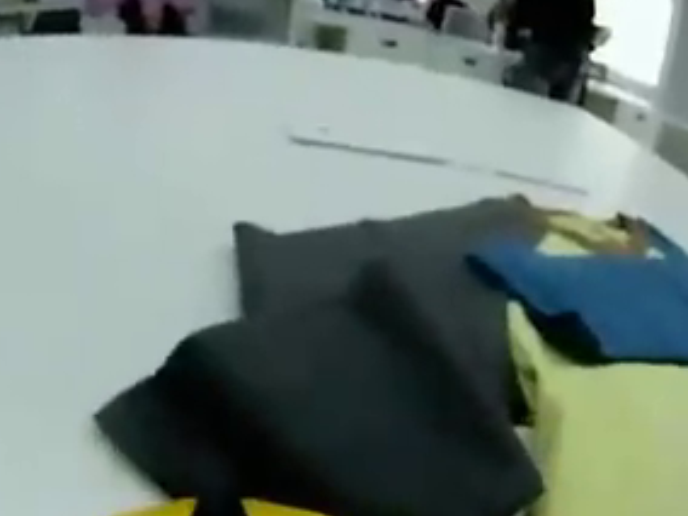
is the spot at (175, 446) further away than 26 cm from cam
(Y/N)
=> N.
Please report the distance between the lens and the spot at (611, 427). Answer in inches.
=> 6.8
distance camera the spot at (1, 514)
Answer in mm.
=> 93
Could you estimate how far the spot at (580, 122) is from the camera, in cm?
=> 89.6
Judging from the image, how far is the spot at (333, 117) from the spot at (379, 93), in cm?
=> 19.0
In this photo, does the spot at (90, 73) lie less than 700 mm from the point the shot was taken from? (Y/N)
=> Y.
